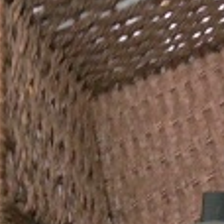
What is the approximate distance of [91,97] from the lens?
0.358m

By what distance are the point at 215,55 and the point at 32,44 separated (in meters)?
0.133

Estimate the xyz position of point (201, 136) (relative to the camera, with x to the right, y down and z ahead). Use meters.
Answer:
(0.063, 0.017, 0.299)

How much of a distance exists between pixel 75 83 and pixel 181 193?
0.115m

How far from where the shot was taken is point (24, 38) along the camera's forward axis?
28.2cm

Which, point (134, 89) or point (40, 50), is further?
point (134, 89)

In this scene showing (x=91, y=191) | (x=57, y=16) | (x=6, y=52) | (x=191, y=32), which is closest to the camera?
(x=6, y=52)

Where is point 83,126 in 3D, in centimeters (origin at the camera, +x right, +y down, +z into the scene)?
(-1.8, 1.1, 31.9)

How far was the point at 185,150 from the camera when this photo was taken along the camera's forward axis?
0.981 ft

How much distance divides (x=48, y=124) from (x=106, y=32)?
0.091 meters

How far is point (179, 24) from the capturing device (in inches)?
12.71

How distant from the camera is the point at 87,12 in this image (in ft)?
1.016

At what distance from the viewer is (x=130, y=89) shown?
13.82 inches

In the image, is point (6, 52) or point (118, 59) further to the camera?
point (118, 59)

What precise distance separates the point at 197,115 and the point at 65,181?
0.109 m

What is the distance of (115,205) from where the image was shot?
0.301 m

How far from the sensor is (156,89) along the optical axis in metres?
0.340

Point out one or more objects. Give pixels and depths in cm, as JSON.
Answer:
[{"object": "basket", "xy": [108, 154], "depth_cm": 32.6}]
